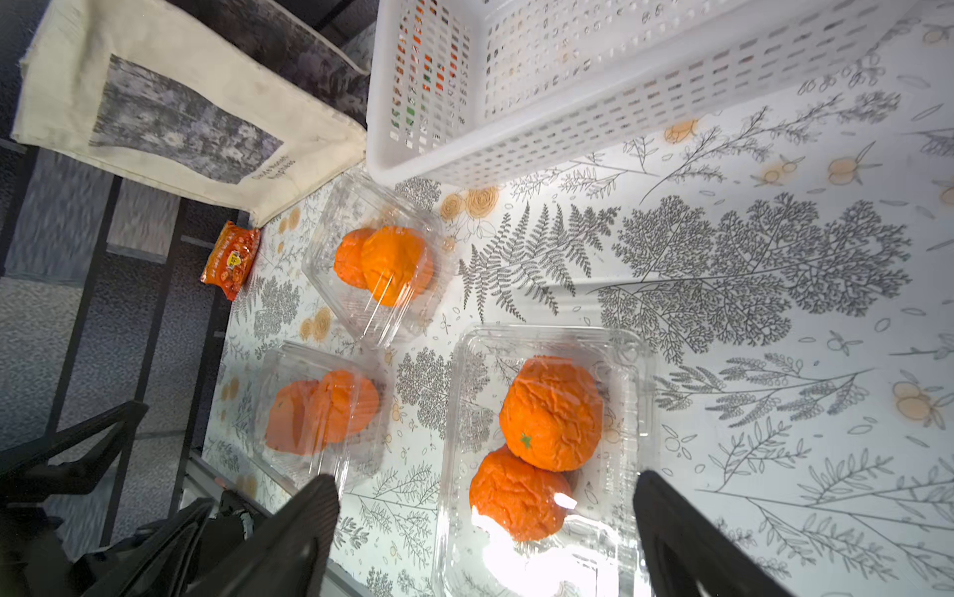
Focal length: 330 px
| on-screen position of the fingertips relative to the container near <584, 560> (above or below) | Above. |
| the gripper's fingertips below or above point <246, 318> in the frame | Below. |
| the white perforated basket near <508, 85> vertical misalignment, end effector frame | 5 in up. |
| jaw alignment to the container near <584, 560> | 3 in to the right and 6 in down. |
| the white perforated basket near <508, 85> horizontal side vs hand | Right. |
